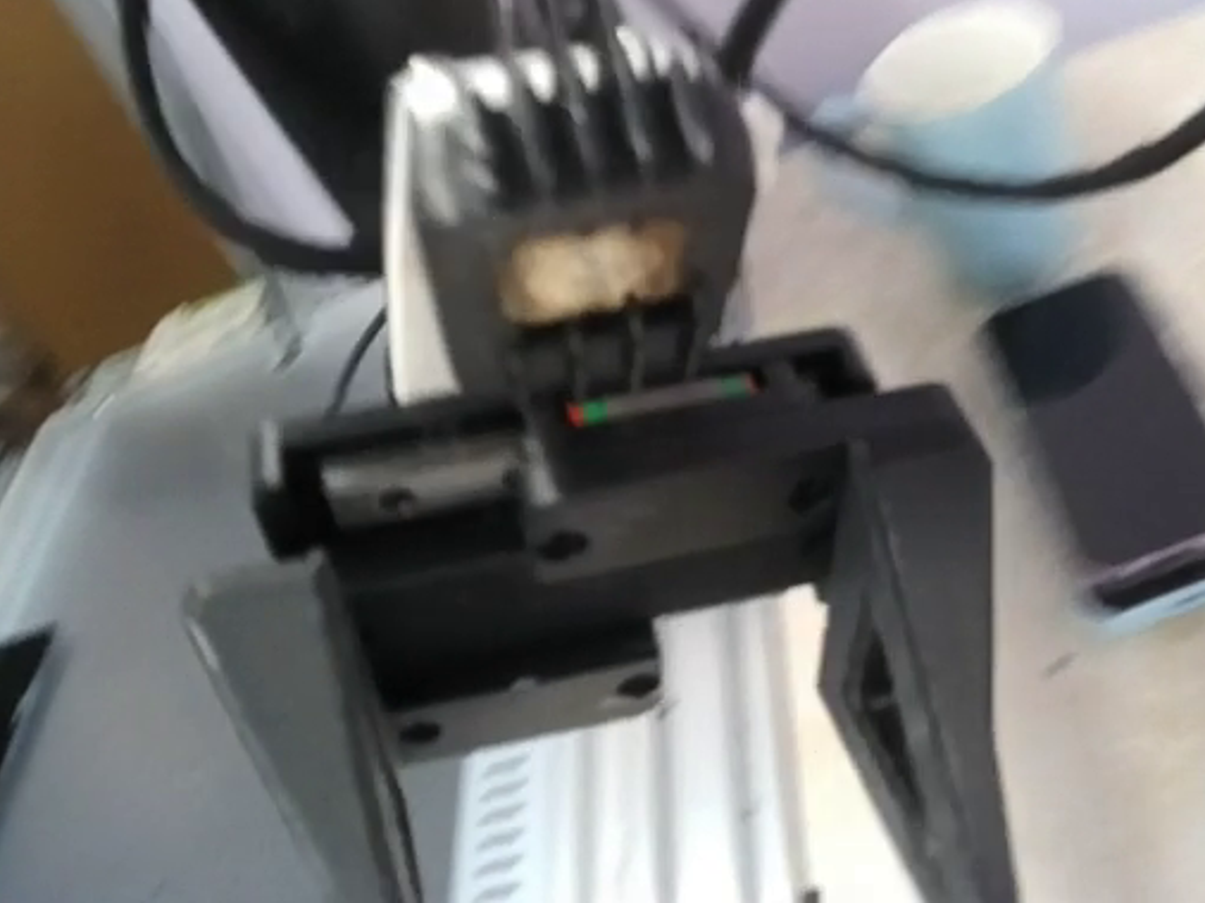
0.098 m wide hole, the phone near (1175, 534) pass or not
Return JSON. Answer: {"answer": true}
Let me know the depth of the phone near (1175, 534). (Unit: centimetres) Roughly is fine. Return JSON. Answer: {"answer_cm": 39}
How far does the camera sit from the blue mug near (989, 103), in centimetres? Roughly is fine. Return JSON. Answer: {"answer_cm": 47}
